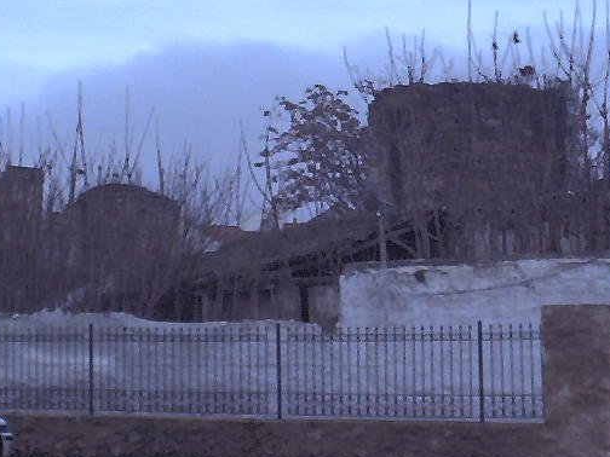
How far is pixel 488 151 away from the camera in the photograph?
2168 centimetres

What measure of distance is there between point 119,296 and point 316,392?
6787 mm

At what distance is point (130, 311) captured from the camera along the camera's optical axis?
2166 cm

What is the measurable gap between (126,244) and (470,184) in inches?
242

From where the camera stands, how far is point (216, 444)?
15.9 metres

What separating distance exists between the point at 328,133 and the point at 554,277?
13.3m

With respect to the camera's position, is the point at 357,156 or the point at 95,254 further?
the point at 357,156

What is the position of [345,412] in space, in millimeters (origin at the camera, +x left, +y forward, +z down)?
(-521, 15611, 2357)

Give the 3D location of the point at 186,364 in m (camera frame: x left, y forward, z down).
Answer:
(1.59, 16.62, 1.84)

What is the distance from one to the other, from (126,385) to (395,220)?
6.45 m

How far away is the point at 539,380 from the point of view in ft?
48.9

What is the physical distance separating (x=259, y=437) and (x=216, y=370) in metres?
1.22

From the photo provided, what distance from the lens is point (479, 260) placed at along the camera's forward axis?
16.7 metres

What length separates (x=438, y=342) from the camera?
15612 millimetres

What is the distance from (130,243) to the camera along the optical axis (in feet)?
71.3

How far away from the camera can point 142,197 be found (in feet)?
76.2

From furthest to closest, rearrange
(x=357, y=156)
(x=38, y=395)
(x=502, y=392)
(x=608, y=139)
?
(x=357, y=156)
(x=608, y=139)
(x=38, y=395)
(x=502, y=392)

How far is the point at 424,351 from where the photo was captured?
15.4 meters

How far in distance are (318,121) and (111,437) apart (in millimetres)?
14277

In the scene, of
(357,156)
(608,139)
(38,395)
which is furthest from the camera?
(357,156)

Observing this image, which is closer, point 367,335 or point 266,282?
point 367,335

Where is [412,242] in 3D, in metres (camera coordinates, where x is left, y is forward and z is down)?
(-1.97, 22.26, 0.26)

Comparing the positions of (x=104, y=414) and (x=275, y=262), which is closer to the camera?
(x=104, y=414)
